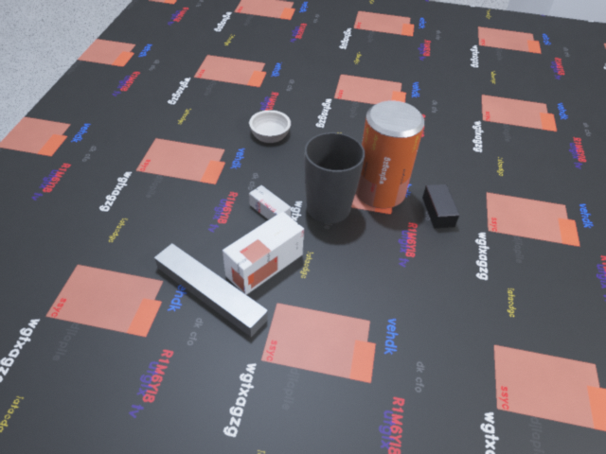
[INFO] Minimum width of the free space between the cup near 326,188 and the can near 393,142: 7 mm
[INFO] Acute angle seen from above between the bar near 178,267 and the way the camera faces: 55 degrees
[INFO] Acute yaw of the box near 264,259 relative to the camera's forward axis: 44 degrees
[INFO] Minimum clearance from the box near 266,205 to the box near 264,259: 17 mm
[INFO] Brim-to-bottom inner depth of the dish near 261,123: 16 mm
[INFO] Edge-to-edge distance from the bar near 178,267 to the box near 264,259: 8 mm
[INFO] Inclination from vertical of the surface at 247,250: 90 degrees
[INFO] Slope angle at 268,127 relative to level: 2 degrees
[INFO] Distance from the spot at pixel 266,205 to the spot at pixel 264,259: 98 mm
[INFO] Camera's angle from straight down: 42 degrees
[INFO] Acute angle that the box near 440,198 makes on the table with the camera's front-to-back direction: 9 degrees
